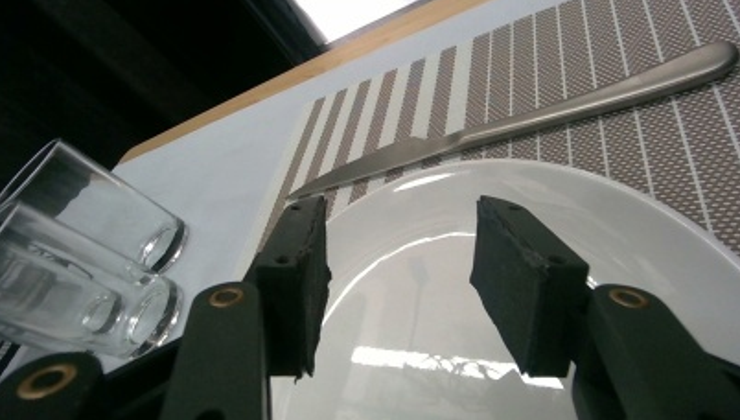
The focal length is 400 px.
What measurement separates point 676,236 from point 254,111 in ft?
1.175

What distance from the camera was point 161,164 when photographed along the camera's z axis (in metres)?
0.463

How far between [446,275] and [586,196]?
60 mm

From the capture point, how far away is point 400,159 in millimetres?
225

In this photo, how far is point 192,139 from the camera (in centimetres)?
45.3

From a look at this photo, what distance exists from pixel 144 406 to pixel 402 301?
0.121 meters

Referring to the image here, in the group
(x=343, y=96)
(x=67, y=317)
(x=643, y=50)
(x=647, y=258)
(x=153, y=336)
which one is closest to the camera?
(x=647, y=258)

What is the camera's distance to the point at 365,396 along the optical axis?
157 millimetres

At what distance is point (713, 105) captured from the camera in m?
0.148

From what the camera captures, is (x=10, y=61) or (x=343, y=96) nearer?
(x=343, y=96)

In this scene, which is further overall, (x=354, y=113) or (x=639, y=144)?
(x=354, y=113)

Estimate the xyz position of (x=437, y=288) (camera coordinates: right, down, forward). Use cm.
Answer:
(2.7, 3.2, 16.5)

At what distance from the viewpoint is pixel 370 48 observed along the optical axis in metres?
0.379

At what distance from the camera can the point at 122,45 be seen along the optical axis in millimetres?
1317

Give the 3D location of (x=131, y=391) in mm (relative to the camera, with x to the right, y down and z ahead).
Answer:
(-37, 28, 62)

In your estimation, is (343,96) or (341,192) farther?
(343,96)

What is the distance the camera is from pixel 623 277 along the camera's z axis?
0.413 ft

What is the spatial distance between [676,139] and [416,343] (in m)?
0.124

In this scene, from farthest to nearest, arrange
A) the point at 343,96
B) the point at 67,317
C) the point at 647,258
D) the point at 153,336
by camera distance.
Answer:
the point at 343,96
the point at 153,336
the point at 67,317
the point at 647,258

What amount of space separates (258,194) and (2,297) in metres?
0.152

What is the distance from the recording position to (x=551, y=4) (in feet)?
0.766

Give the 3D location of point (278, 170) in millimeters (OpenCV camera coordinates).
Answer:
(-68, -30, 300)

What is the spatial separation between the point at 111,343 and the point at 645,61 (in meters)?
0.324
